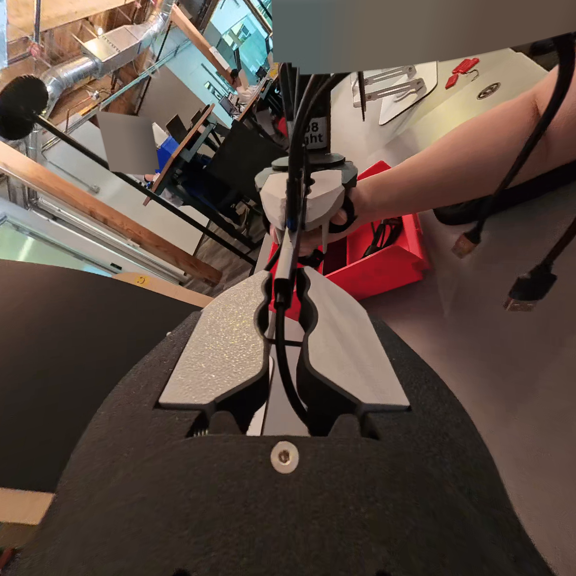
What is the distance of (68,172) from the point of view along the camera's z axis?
4191mm

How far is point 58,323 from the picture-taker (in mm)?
378

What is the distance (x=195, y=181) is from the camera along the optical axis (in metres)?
2.921

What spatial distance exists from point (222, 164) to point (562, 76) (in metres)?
1.504

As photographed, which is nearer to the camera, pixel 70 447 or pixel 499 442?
pixel 499 442

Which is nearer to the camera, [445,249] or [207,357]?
[207,357]

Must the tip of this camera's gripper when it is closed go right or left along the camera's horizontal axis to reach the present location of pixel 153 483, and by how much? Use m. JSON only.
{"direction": "left", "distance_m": 0.024}

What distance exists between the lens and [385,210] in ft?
1.017

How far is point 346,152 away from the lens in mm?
844

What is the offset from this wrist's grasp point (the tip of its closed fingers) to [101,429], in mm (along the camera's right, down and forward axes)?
(-43, 42, -87)

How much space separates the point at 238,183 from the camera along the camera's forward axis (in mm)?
1419

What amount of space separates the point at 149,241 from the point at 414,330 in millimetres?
3101

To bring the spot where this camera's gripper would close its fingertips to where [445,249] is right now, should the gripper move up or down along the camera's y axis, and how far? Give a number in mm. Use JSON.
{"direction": "up", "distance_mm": 50}

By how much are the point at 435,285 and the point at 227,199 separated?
2.934 metres

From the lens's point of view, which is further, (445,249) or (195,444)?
(445,249)

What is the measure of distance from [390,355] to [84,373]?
1.454 feet

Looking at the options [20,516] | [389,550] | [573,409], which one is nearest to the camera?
[389,550]

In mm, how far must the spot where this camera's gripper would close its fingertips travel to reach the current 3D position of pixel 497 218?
356

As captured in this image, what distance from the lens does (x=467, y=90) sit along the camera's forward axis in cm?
51.2

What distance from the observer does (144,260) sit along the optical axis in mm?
4476

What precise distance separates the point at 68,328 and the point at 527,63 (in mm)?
897

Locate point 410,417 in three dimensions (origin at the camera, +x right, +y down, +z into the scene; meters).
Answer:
(0.031, 0.033, 0.061)

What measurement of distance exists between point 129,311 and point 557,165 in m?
0.626

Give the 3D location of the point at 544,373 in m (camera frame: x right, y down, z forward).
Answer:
(0.243, 0.081, 0.229)

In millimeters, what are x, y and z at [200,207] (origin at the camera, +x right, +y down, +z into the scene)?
(-926, -853, 2558)

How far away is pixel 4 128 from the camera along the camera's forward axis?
1.383 meters

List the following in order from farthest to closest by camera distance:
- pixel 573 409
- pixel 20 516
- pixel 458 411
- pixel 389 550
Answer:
pixel 20 516 > pixel 573 409 > pixel 458 411 > pixel 389 550
